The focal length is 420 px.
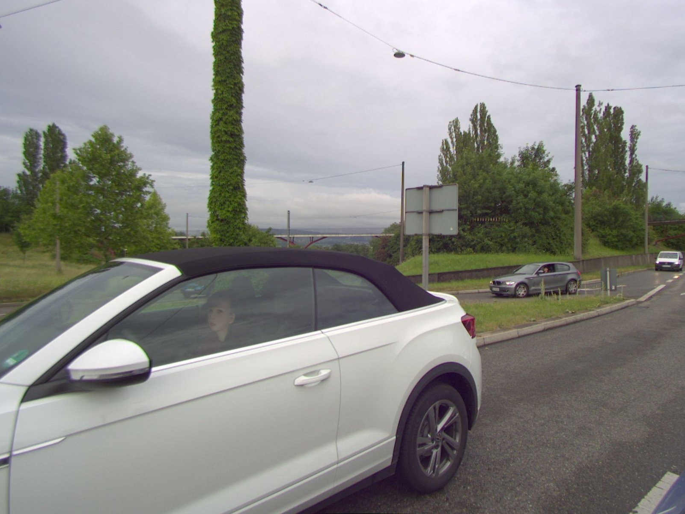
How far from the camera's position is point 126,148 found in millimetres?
30335

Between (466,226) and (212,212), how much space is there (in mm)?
22829

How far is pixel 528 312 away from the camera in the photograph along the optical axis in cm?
979

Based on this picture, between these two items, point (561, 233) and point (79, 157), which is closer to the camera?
point (79, 157)

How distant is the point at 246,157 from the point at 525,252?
21857 mm

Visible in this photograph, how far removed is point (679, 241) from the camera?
68.0 meters

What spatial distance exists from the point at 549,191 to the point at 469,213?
6.29 meters

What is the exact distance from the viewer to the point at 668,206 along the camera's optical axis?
7102 cm

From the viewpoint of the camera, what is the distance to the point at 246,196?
14.3 metres

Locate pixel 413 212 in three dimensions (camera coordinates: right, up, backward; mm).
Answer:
(2368, 1406, -13881)

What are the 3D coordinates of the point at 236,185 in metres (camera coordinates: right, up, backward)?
(-3.43, 2.22, -13.96)

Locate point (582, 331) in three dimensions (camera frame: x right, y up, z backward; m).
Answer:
(4.78, -1.43, -8.25)

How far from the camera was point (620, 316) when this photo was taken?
10.4 m

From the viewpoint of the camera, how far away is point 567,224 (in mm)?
32077

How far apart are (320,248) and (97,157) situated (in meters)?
31.0

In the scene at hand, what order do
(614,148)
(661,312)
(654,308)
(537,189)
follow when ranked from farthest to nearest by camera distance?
(614,148)
(537,189)
(654,308)
(661,312)

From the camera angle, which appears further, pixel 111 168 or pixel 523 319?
pixel 111 168

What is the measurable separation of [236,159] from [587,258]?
23.9 m

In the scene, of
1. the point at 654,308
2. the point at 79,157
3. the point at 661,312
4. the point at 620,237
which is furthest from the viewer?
the point at 620,237

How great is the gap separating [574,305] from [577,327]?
8.55 ft

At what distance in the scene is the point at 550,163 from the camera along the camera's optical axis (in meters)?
34.5

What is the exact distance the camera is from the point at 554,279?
1770 cm

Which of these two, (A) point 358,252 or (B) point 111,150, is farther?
(B) point 111,150
